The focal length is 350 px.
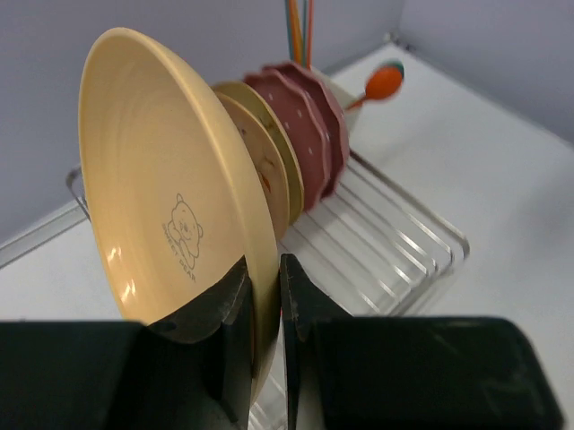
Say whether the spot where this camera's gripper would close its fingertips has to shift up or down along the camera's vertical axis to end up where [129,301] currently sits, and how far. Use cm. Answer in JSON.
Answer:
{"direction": "down", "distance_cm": 3.8}

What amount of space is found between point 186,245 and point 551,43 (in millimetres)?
729

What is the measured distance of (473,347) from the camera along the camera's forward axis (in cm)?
3.2

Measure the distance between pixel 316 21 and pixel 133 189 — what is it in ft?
1.73

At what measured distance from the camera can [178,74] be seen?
0.402 ft

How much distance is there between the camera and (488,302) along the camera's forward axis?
0.47 m

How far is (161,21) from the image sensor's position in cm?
43.2

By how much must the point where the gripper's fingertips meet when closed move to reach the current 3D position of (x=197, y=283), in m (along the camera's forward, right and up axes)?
(0.043, -0.041, -0.018)

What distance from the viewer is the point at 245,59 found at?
1.839 feet

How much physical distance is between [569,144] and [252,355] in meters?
0.77

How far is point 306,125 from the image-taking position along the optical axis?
1.320 ft

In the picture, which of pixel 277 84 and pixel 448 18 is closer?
pixel 277 84

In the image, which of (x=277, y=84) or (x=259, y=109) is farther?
(x=277, y=84)

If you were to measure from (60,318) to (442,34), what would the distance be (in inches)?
34.05

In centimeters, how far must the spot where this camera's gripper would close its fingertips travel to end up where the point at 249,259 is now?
3.8

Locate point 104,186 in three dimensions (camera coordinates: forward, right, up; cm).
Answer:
(23.6, -12.1, 2.3)

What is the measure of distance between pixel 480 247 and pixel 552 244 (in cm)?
10.9

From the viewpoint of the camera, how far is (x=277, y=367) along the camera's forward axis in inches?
16.59

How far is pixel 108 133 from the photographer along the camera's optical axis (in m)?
0.21

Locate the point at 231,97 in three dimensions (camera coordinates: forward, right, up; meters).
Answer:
(0.383, -0.056, 0.135)

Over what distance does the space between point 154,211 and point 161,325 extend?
0.489 feet

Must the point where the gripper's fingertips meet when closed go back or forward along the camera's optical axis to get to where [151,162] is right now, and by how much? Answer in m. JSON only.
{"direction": "forward", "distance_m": 0.051}

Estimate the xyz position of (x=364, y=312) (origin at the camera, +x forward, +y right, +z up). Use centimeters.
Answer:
(45.9, 10.7, -12.0)

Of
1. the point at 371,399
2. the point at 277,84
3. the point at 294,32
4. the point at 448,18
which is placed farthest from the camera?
the point at 448,18

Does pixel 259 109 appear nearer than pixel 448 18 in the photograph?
Yes

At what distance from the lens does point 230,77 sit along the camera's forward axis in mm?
566

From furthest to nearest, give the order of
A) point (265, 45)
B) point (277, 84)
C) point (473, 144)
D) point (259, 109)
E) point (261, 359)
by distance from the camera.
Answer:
point (473, 144) → point (265, 45) → point (277, 84) → point (259, 109) → point (261, 359)
